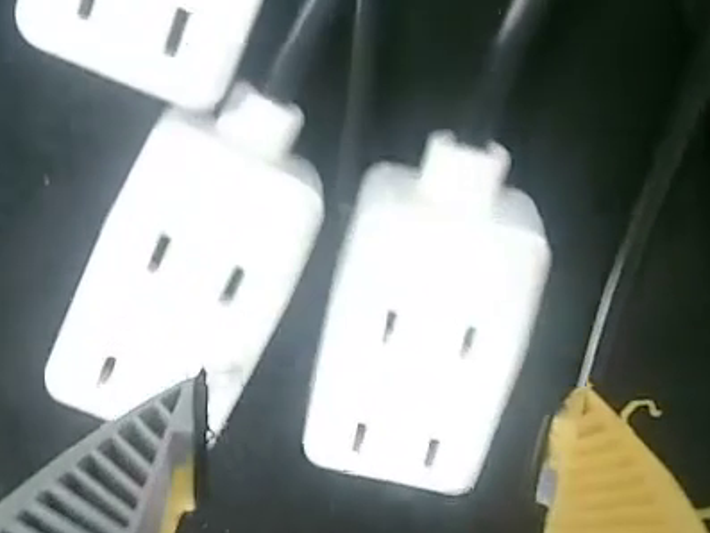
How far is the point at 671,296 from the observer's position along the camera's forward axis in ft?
0.485

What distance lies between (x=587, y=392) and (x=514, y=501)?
0.046 meters

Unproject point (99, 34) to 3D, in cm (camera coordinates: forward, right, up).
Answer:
(10.6, -3.4, 3.1)

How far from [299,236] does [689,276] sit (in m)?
0.071

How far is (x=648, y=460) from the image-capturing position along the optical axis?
110 mm

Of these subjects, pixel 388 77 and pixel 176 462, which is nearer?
pixel 176 462

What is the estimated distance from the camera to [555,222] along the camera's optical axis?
142 millimetres

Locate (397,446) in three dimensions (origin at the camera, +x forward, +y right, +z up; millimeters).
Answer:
(129, 7, -28)

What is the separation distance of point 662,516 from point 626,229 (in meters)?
0.057

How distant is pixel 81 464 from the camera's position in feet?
0.330

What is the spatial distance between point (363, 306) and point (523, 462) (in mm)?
58

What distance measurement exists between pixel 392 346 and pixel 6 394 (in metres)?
0.075

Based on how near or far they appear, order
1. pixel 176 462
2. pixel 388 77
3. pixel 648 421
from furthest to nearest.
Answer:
1. pixel 648 421
2. pixel 388 77
3. pixel 176 462

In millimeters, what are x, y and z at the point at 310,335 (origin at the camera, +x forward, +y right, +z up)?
(146, -8, -12)

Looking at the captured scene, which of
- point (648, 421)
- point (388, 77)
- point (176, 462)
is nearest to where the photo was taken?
point (176, 462)

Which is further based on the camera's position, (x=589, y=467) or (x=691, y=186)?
(x=691, y=186)

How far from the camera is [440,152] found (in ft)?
0.394

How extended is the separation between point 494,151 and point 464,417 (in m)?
0.041

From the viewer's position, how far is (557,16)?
130 millimetres

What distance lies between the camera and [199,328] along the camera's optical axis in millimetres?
122

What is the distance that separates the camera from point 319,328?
0.477ft

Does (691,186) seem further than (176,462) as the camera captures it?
Yes

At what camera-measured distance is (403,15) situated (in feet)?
0.415
